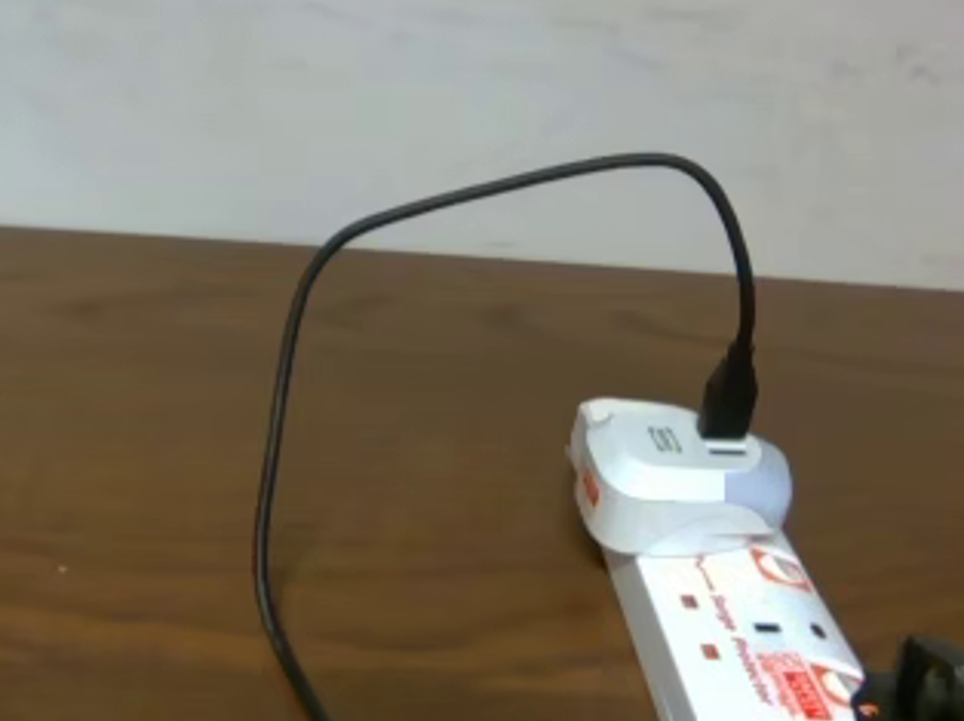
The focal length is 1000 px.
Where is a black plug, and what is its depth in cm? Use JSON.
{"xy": [735, 381], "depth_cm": 33.6}
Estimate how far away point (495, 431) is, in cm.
44.4
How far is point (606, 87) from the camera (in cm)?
56.7
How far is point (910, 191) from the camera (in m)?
0.597
